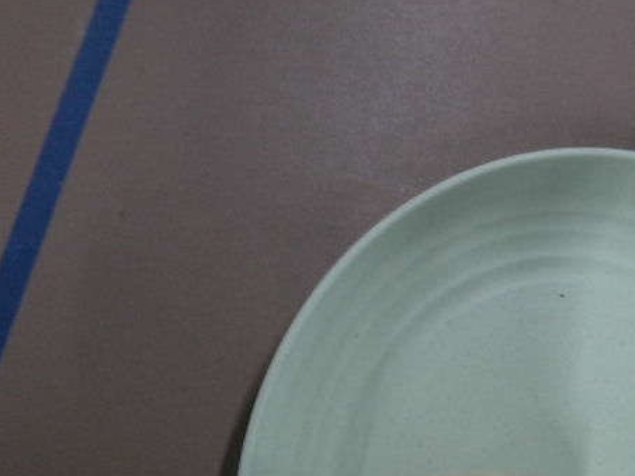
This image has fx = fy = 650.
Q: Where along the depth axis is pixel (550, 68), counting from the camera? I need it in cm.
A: 24.1 centimeters.
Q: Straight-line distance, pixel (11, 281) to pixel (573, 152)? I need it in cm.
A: 18.3 centimeters.
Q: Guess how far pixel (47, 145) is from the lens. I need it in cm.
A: 21.8 centimeters.
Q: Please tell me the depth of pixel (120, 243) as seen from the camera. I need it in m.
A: 0.215 meters.
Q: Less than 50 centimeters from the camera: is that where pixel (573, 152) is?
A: Yep.
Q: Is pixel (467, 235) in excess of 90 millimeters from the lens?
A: Yep.
